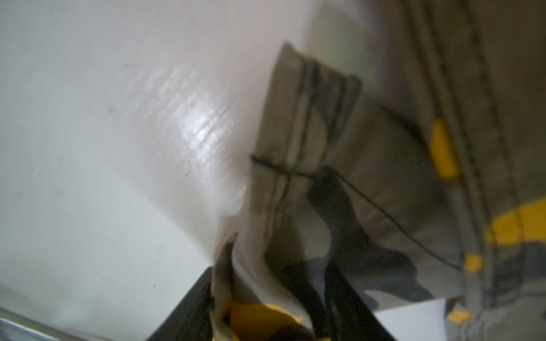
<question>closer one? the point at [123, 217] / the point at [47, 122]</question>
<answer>the point at [47, 122]</answer>
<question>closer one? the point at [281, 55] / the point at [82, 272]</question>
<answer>the point at [281, 55]</answer>
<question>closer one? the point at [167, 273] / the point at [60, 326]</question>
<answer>the point at [167, 273]</answer>
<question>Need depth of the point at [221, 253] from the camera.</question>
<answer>~8.7 cm</answer>
